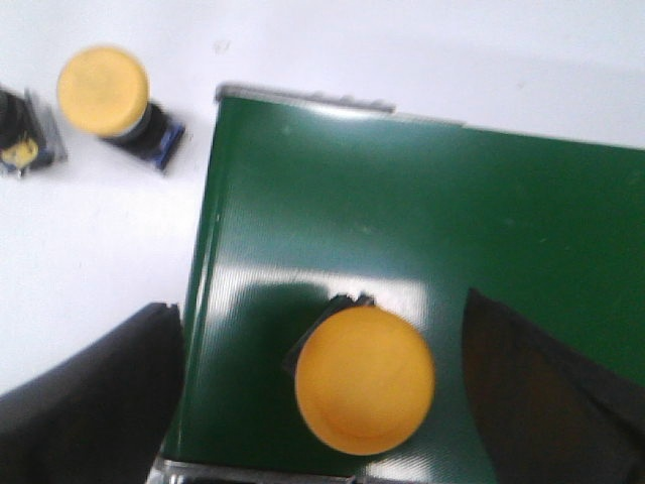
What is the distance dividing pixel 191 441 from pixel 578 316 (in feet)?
0.56

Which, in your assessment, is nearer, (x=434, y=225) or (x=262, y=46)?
(x=434, y=225)

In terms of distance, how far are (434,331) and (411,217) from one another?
50mm

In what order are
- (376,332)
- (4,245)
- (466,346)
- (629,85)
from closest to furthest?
(466,346) < (376,332) < (4,245) < (629,85)

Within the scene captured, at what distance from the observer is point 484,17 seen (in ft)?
1.02

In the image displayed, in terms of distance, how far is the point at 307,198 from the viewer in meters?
0.22

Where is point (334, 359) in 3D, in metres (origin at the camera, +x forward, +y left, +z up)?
(0.137, -0.003, -0.039)

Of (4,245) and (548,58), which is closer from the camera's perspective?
(4,245)

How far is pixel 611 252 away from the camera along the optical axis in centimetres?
22.1

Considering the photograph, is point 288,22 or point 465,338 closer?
point 465,338

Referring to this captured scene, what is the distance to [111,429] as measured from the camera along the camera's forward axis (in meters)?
0.08

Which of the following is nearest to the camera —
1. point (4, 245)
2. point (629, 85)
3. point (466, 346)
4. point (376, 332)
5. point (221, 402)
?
point (466, 346)

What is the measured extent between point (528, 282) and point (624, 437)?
160 millimetres

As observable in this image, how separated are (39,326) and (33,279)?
26 millimetres

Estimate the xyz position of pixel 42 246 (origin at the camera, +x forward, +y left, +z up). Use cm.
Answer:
(27.7, 15.6, -1.5)

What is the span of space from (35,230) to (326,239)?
0.17 metres

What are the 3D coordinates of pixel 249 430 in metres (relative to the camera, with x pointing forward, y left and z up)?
(0.203, 0.030, -0.086)

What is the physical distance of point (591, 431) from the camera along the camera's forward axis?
7.2 cm

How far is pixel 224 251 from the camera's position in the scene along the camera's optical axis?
0.700 feet

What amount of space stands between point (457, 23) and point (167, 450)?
0.921ft

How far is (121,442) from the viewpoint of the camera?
0.09 metres

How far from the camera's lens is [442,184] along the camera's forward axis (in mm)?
222

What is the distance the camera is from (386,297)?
0.21 metres
